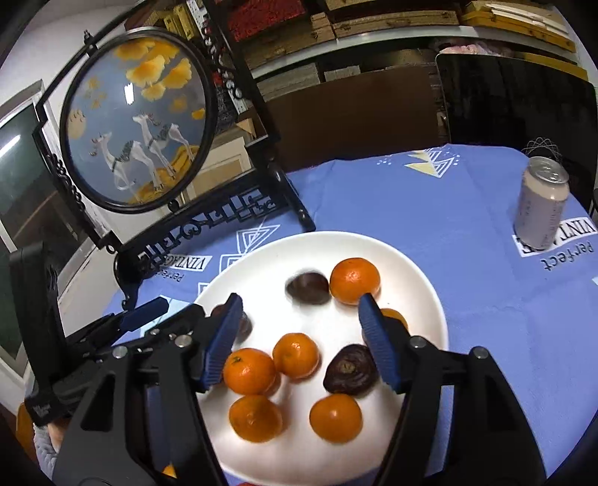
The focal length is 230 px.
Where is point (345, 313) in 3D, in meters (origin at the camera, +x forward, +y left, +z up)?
(0.205, -0.044, -0.072)

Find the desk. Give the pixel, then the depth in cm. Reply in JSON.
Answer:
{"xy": [430, 209], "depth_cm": 26.8}

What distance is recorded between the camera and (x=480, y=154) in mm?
305

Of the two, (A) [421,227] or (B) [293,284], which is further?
(A) [421,227]

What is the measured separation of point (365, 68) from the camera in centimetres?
75.3

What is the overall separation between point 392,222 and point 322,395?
21.9cm

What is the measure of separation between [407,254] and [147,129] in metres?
0.390

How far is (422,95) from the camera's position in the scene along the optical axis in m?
0.679

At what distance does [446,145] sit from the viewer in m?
0.361

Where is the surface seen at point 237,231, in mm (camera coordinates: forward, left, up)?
(401, 111, 9)

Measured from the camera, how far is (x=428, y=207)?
0.272 meters

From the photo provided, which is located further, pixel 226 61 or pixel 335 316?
pixel 226 61

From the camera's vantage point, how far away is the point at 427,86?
0.645 metres

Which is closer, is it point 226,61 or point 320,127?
point 226,61

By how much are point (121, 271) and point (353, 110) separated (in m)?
0.950

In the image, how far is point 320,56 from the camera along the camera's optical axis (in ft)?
2.485

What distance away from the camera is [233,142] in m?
1.037

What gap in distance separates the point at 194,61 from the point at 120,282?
398 millimetres

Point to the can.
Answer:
[542, 204]
